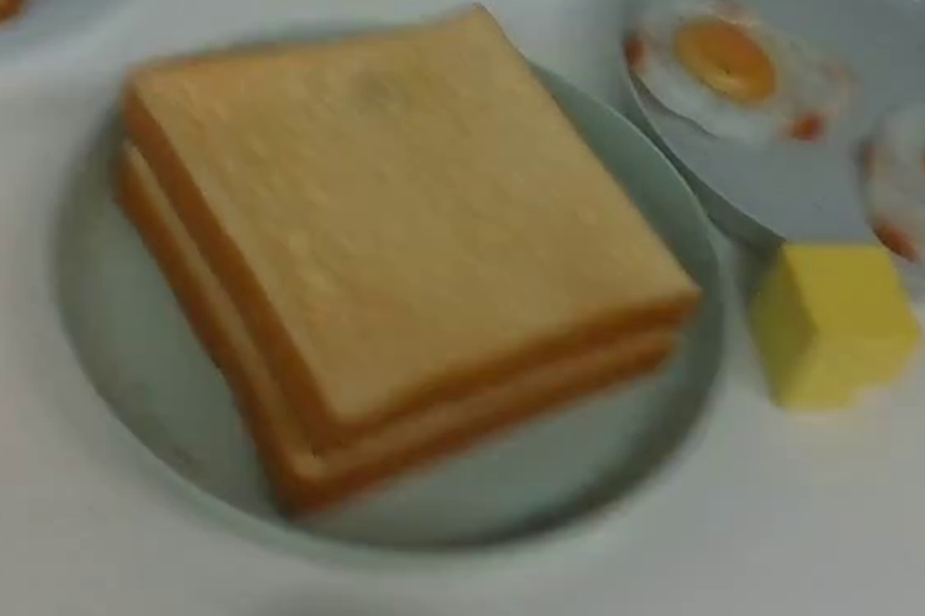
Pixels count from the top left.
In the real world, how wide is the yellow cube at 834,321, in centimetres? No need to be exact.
Best guess: 5 cm.
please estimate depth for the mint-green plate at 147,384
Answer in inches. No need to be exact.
14 in or so.
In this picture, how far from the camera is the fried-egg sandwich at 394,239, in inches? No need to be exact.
15 in or so.
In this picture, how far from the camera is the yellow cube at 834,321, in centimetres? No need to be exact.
Roughly 42 cm from the viewpoint.
